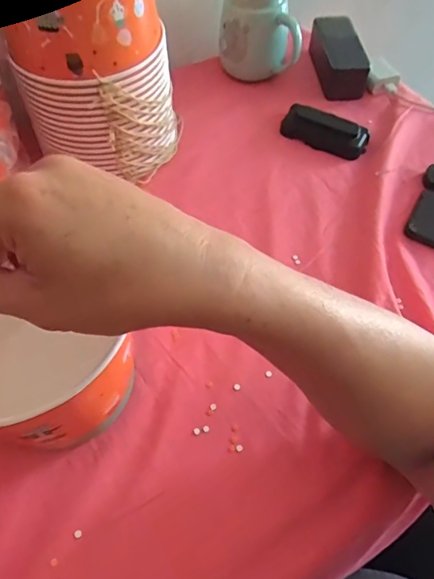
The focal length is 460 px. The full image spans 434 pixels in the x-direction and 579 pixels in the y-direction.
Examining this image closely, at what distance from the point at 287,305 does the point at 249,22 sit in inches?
19.81

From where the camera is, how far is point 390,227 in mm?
510

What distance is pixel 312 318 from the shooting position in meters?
0.239

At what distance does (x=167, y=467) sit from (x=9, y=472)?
125 mm

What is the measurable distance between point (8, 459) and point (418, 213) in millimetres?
481

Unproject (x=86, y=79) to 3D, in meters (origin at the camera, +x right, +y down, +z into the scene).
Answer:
(-0.123, -0.197, 0.437)

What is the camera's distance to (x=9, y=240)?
20.3cm

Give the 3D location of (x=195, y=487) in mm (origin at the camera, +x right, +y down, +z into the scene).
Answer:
(-17, 159, 374)

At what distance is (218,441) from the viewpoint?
15.46 inches

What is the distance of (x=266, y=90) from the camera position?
25.89 inches

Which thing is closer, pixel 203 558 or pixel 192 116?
pixel 203 558

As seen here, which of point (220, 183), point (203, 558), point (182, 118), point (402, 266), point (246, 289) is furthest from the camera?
point (182, 118)

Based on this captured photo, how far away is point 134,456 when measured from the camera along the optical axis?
382mm

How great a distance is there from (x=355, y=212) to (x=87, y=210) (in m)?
0.388

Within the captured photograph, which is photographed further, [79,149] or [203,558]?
[79,149]

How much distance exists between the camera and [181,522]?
361mm

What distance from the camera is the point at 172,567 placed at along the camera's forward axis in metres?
0.345

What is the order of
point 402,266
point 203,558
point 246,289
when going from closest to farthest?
point 246,289
point 203,558
point 402,266

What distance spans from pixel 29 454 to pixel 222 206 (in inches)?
12.69

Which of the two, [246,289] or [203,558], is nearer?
[246,289]

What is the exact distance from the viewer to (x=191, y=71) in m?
0.665

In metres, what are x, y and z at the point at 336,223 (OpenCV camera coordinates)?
(0.134, -0.073, 0.519)
